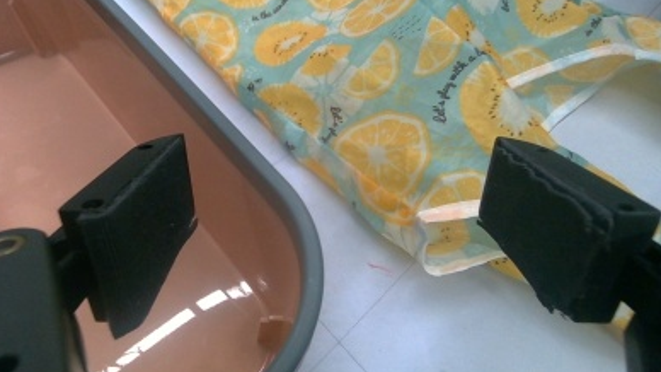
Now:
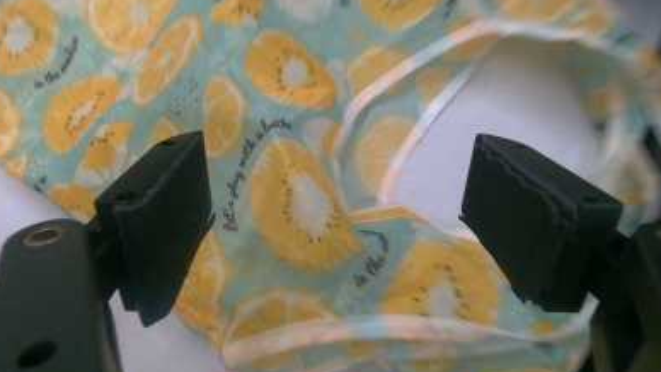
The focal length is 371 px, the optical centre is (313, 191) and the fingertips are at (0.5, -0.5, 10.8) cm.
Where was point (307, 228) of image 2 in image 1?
[509, 124]
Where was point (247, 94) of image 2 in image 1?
[457, 34]
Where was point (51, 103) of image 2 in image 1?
[262, 33]
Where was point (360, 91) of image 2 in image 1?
[508, 77]
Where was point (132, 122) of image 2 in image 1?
[349, 45]
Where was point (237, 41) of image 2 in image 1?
[441, 3]
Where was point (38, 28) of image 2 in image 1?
out of view
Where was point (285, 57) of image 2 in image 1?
[470, 26]
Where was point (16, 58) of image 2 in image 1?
out of view
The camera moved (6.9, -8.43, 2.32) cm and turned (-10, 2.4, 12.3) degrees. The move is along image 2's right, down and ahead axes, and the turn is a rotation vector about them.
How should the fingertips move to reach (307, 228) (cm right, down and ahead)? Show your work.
In image 1: (509, 124)
Lens distortion: small
Corrected for the turn = (509, 124) rotated by (10, -2.4, -12.3) degrees = (474, 16)
Disparity in y = 16 - 228 = -212 px
Pixels from centre = 16 - 191 = -175 px
Depth = (focal length * move down - pixels from centre * move ahead) / disparity = (371 * (-8.43) - (-175) * 2.32) / (-212) = (-3127.53 - (-406)) / (-212) = -2721.53 / (-212) = 12.8 cm
Right of the camera = (x - centre x) * depth / focal length = (307 - 313) * 12.8 / 371 = -0.2 cm
Down from the camera = (y - centre y) * depth / focal length = (228 - 191) * 12.8 / 371 = 1.3 cm
From the fingertips = (right, down, depth) - fingertips = (-0.2, 1.3, 12.8) - (0.5, -0.5, 10.8) = (-0.7, 1.8, 2.0) cm
Between the fingers? no
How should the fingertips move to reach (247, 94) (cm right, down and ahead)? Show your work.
In image 1: (457, 34)
Lens distortion: small
Corrected for the turn = (457, 34) rotated by (10, -2.4, -12.3) degrees = (406, -75)
Disparity in y = -75 - 94 = -169 px
Pixels from centre = -75 - 191 = -266 px
Depth = (focal length * move down - pixels from centre * move ahead) / disparity = (371 * (-8.43) - (-266) * 2.32) / (-169) = (-3127.53 - (-617.12)) / (-169) = -2510.41 / (-169) = 14.9 cm
Right of the camera = (x - centre x) * depth / focal length = (247 - 313) * 14.9 / 371 = -2.7 cm
Down from the camera = (y - centre y) * depth / focal length = (94 - 191) * 14.9 / 371 = -3.9 cm
From the fingertips = (right, down, depth) - fingertips = (-2.7, -3.9, 14.9) - (0.5, -0.5, 10.8) = (-3.2, -3.4, 4.1) cm
Between the fingers? no
